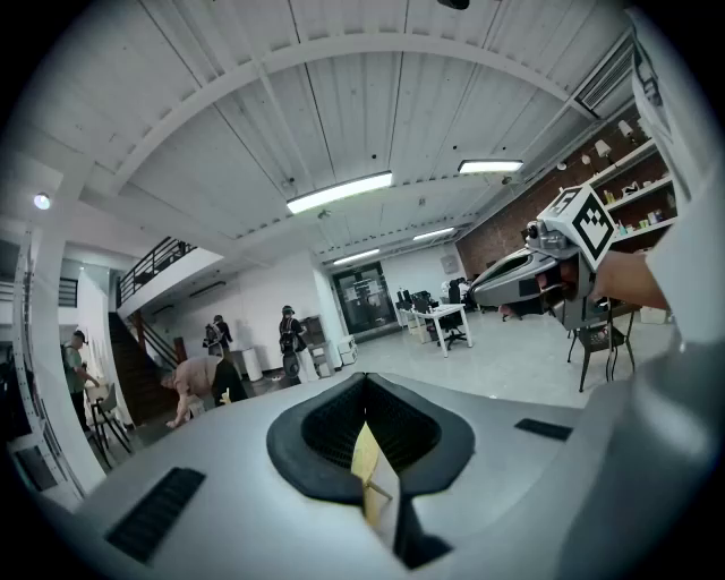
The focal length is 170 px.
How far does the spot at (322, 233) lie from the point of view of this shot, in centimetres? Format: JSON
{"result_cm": 334.9}
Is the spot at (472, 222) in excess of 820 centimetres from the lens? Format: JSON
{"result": false}
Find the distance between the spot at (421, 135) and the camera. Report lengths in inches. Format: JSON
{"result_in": 60.4}
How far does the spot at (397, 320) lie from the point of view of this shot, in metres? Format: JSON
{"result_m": 4.798}
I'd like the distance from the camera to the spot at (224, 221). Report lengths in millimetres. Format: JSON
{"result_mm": 1961}
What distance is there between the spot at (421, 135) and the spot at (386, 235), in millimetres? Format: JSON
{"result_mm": 2928}
